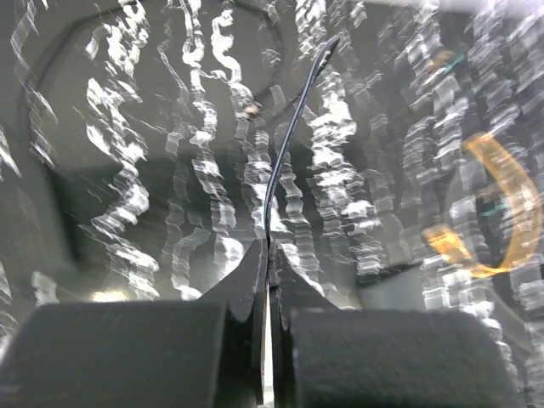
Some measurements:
please estimate depth for the point at 340,42
(Unit: cm) Leave out the unit. Answer: 48.6
Say which is more distant from the camera: the point at 68,212 or the point at 391,194. Answer: point at 391,194
Need depth of the point at 400,304 from the camera. (Unit: cm) Leave out the unit. Answer: 47.5
Depth to the point at 119,142, please. (Unit: cm) Leave out the unit. Answer: 37.3
Report the depth value at the point at 218,347. (Unit: cm) Leave out the unit. Answer: 4.1
